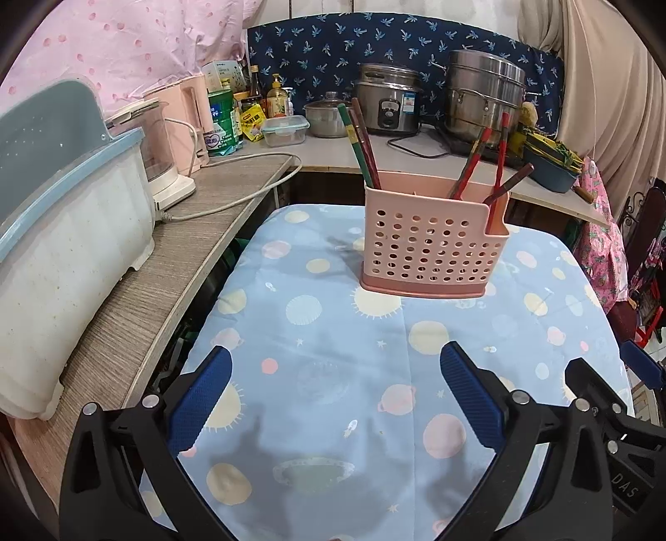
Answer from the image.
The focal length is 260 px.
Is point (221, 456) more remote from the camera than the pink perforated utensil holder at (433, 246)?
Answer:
no
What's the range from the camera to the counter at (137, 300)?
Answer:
about 24.8 cm
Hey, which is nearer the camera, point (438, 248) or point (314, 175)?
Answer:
point (438, 248)
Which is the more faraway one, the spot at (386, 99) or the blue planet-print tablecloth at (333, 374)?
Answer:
the spot at (386, 99)
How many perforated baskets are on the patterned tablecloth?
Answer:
One.
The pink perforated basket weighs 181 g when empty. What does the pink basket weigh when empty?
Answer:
The pink basket weighs 181 g when empty.
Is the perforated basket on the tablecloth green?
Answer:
No, it's pink.
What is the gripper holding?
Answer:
Nothing; its jaws are open and empty.
